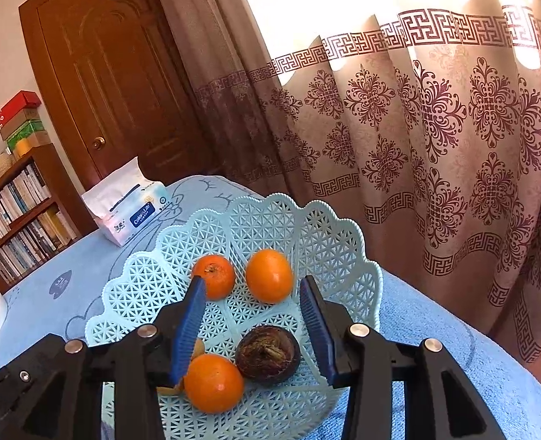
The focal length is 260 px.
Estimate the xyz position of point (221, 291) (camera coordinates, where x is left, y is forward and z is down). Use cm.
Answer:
(4.0, 20.3, 5.9)

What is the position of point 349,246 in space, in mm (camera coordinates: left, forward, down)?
(-52, 163, 18)

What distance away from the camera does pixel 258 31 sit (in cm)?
58.9

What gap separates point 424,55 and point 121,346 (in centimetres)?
39.0

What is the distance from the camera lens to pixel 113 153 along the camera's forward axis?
3.740 ft

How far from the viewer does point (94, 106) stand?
1.002 m

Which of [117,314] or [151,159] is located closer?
[117,314]

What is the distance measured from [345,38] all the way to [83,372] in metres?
0.568

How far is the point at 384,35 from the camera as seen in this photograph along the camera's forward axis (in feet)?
1.096

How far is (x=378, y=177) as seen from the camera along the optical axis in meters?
0.545

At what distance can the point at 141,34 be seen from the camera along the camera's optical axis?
0.952m

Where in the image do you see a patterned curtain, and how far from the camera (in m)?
(440, 154), 0.299 m

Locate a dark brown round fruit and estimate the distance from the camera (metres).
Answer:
(268, 354), 0.135 metres

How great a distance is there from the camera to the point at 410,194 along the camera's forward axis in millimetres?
577

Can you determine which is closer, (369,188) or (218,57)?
(369,188)

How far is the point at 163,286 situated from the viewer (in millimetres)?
222

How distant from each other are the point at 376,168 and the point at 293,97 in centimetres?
31.0

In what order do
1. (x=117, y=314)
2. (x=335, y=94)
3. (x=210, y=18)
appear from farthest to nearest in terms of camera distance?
1. (x=210, y=18)
2. (x=335, y=94)
3. (x=117, y=314)

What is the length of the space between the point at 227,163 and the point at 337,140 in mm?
542

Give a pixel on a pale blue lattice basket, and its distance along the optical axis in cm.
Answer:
(262, 212), 23.2 cm
